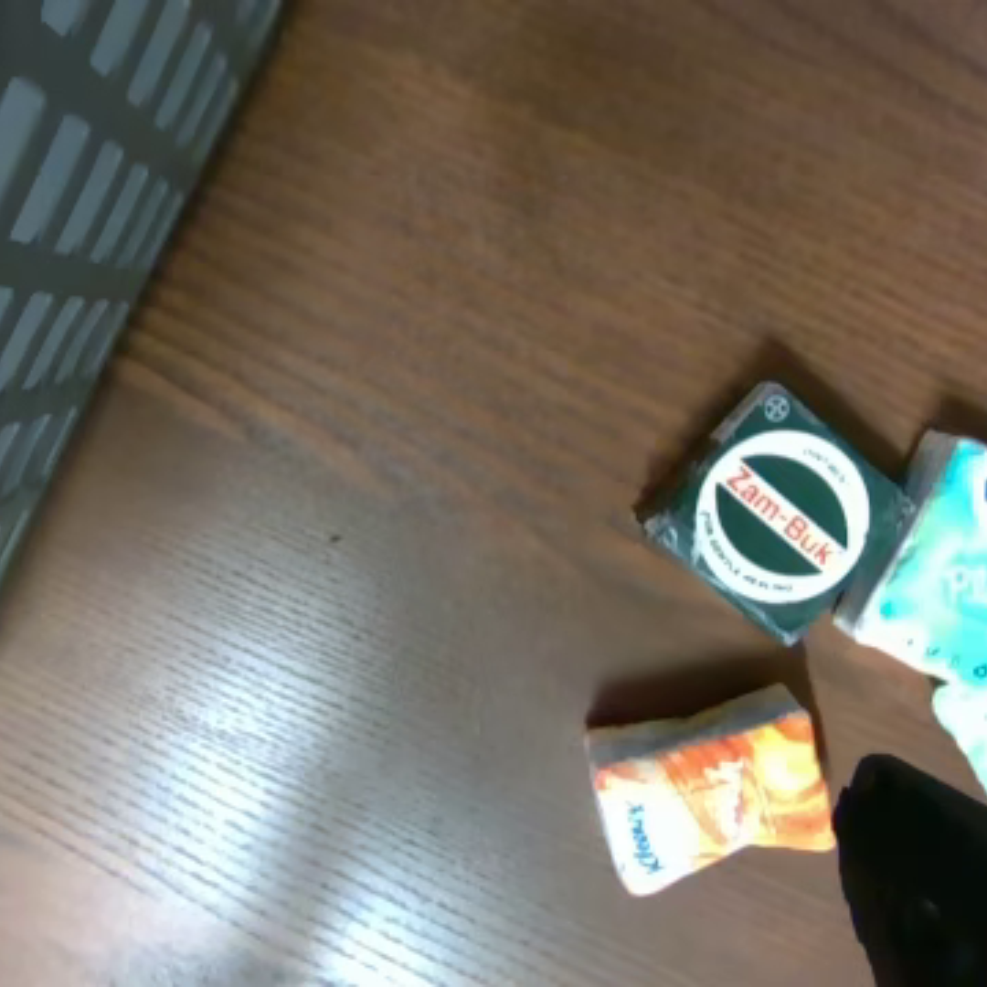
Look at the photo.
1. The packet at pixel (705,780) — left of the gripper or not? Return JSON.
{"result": false}
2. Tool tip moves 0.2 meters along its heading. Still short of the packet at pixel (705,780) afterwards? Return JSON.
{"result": false}
